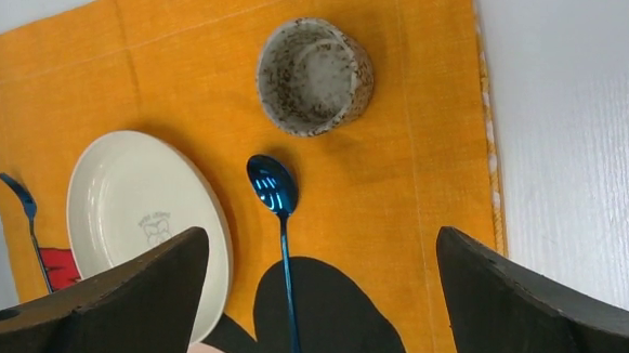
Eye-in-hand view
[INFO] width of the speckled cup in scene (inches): 3
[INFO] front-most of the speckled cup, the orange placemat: speckled cup
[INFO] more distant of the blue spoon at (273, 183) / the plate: plate
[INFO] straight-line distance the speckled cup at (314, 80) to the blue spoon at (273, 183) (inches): 3
